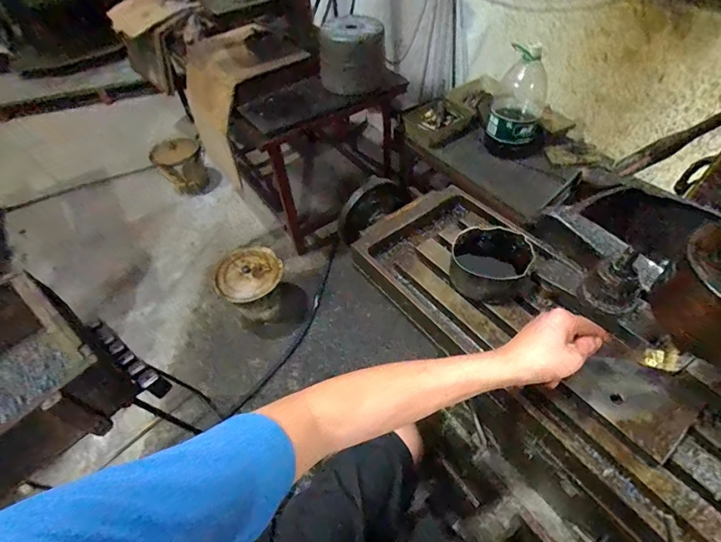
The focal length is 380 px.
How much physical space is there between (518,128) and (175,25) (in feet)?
5.941

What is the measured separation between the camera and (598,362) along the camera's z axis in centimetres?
45.8

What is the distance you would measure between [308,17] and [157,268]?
134.3 cm

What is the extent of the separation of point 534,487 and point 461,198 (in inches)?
18.98

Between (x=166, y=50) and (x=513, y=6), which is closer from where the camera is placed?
(x=513, y=6)

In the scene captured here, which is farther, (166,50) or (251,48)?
(166,50)

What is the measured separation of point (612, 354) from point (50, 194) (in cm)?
270.7

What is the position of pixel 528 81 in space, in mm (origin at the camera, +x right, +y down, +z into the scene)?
(574, -648, 1304)

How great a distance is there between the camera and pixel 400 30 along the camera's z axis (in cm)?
187.1

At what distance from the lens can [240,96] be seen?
1417 millimetres

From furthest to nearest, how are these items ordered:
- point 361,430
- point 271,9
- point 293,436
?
point 271,9 → point 361,430 → point 293,436

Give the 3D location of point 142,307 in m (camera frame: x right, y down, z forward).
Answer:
(-0.957, 0.162, 1.676)

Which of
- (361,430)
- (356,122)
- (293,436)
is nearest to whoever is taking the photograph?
(293,436)

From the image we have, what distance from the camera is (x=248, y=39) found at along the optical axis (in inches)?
66.52

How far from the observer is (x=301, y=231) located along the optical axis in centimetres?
181.6

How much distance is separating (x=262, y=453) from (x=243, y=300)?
45.80 inches

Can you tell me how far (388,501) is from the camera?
22.58 inches

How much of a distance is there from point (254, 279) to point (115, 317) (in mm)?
754

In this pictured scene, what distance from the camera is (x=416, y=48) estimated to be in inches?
76.36

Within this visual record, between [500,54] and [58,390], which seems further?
[500,54]

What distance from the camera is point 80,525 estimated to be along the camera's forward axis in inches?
7.24

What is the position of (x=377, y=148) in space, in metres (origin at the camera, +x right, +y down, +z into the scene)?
(0.116, -0.836, 2.606)

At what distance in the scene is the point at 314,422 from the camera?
1.078 feet
